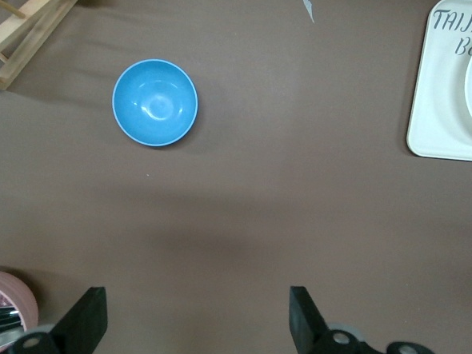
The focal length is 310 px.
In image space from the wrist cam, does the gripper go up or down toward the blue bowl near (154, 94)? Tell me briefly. Move the hand up.
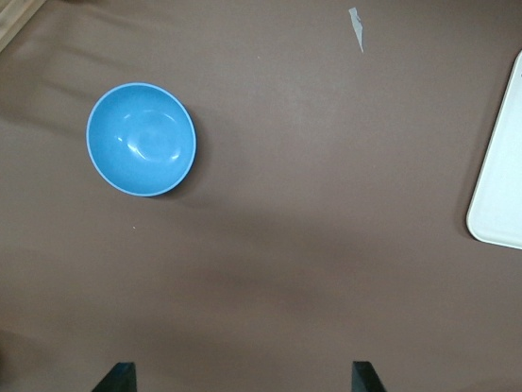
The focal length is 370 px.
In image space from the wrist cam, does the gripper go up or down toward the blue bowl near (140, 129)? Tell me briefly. Move the hand up.
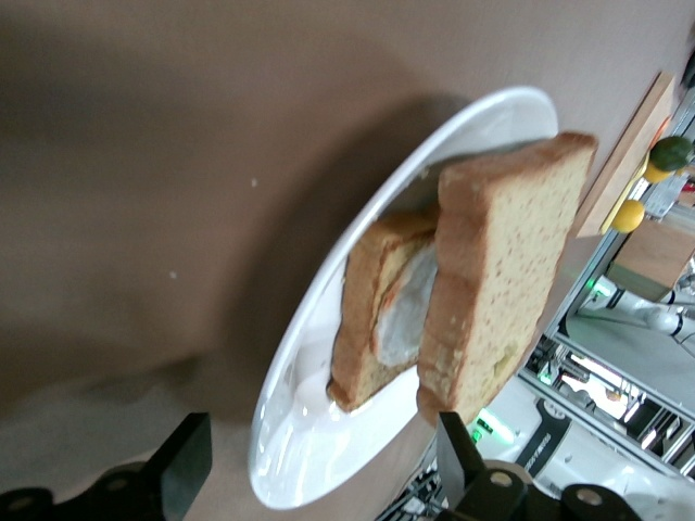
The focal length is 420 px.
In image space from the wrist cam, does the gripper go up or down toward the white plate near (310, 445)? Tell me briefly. Move the hand down.
